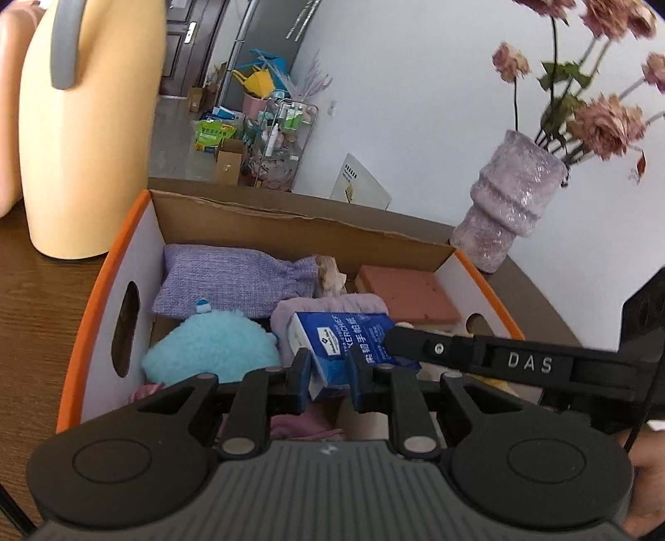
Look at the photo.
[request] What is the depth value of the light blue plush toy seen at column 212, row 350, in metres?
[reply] It's 0.169 m away.
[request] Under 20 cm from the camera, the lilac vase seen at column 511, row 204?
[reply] no
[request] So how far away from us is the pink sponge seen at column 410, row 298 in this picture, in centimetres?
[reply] About 29.5 cm from the camera.
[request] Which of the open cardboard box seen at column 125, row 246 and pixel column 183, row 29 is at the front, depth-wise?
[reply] I'd say the open cardboard box seen at column 125, row 246.
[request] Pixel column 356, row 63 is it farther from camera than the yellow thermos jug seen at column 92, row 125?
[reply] yes
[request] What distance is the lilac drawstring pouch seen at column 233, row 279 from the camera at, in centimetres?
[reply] The depth is 21.6 cm.
